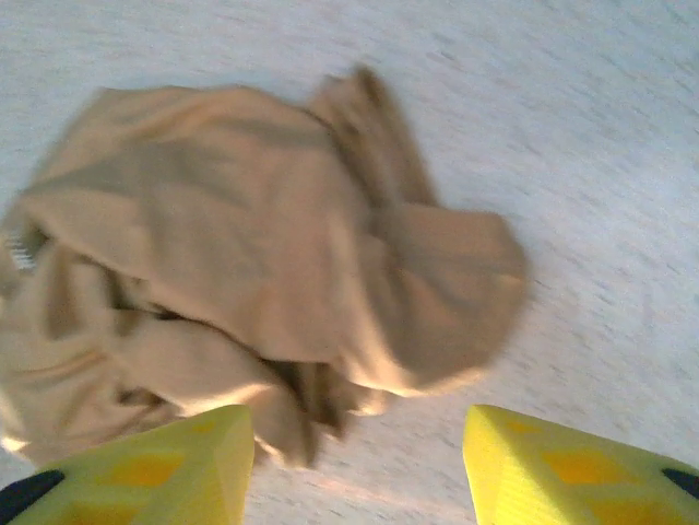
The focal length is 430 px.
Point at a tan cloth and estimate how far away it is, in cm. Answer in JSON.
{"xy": [232, 245], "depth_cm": 22.0}
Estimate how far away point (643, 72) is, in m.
0.177
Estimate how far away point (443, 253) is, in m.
0.210
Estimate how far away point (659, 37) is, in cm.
17.5
